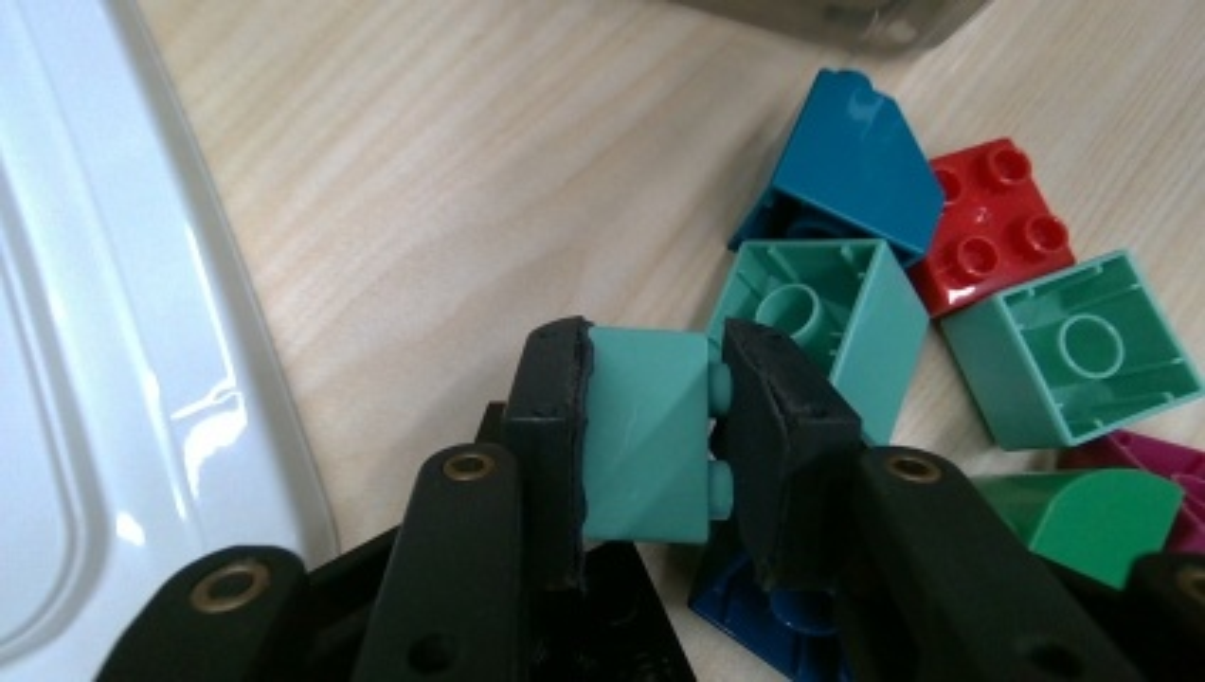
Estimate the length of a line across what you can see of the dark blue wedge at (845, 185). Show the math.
Physical size ≈ 3.2 cm
Edge pixels: (782, 153), (934, 232)
Size in pixels = √((934 - 782)² + (232 - 153)²) = 171 px
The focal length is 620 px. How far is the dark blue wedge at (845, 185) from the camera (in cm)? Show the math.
Depth = focal length × physical size / size in pixels = 620 × 3.2 / 171 = 11.6 cm
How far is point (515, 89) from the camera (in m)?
0.151
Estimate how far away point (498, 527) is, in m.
0.061
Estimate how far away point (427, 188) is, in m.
0.144
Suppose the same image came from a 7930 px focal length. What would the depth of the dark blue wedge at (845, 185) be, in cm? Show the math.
Depth = focal length × physical size / size in pixels = 7930 × 3.2 / 171 = 148.4 cm
